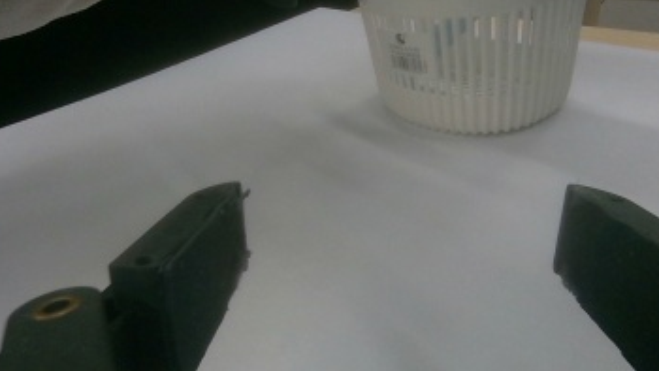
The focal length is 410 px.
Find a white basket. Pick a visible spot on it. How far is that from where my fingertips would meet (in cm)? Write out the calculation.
Where the fingertips would meet: at (395, 200), depth ≈ 11.2 cm
White basket: at (473, 40), depth ≈ 24.7 cm
Ahead = object depth - fingertip depth = 24.7 - 11.2 = 13.5 cm
Right of the fingertips ≈ 5.8 cm
Down from the fingertips ≈ -8.9 cm
Total distance = √(ahead² + right² + down²) = √(13.5² + 5.8² + (-8.9)²) = 17.2 cm
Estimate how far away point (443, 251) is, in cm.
20.8
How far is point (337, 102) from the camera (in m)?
0.368
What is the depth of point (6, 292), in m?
0.238
